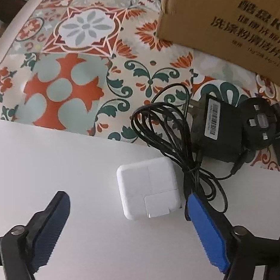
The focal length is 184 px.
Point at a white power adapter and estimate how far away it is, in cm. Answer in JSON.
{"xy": [149, 188], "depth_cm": 13.2}
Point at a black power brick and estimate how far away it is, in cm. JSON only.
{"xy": [218, 130], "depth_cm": 13.8}
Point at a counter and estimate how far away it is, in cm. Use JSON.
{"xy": [77, 241], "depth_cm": 14.8}
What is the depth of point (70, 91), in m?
0.177
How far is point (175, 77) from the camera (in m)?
0.183
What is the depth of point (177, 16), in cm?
14.8
